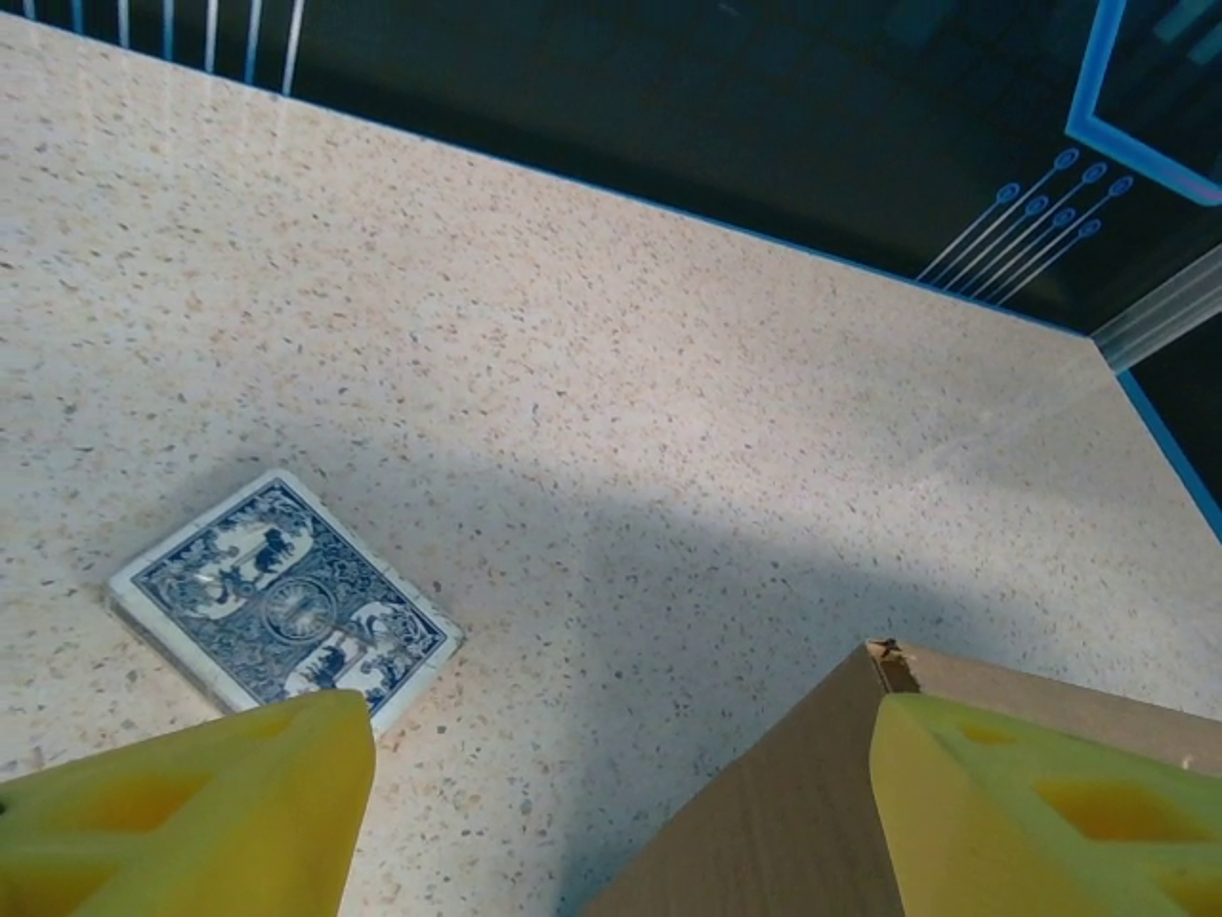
> In this image, is the blue-and-white patterned card pack narrower than 39 mm?
no
